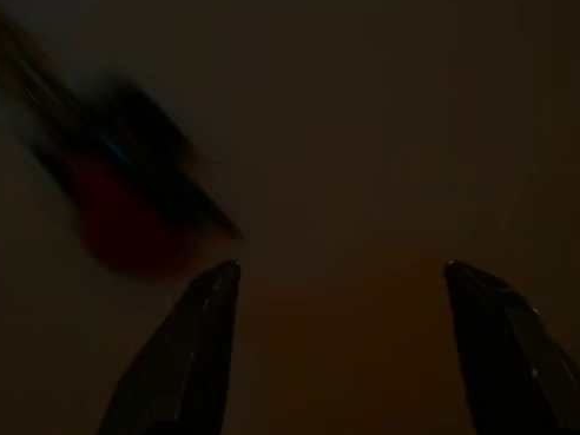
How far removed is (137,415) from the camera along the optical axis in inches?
2.69

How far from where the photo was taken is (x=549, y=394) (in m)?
0.068

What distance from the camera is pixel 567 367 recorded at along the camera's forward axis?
72mm

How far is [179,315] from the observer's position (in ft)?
0.284

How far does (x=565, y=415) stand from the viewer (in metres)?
0.064

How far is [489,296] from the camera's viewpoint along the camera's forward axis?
8.6 centimetres
